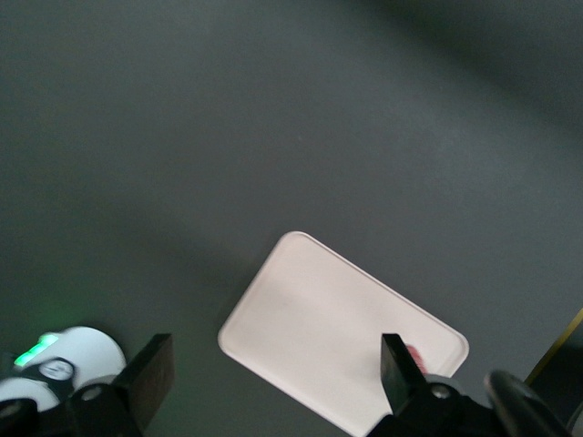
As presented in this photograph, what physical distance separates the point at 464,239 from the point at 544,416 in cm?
53.7

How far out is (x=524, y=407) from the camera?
0.086 m

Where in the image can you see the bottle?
(413, 353)

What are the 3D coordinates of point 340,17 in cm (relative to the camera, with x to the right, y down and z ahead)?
(7.0, -31.7, 54.9)

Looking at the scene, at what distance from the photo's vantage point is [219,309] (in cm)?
61.4

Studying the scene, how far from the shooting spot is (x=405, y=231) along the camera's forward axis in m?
0.579

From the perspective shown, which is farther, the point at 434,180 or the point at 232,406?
the point at 232,406

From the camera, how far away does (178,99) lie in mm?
581

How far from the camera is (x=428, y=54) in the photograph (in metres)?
0.546

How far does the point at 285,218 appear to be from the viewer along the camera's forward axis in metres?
0.590

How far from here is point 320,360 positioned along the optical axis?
24.05 inches

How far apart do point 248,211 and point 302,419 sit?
1.264 ft

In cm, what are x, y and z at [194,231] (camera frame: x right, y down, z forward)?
(-17.4, 2.2, 60.3)

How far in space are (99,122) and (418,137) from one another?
1.749ft

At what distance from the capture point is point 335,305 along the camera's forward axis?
1.963ft

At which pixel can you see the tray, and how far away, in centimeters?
(319, 309), 60.1 centimeters

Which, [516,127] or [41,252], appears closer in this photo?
[516,127]

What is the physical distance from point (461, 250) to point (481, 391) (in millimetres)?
252

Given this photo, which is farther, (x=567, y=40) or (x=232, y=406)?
(x=232, y=406)
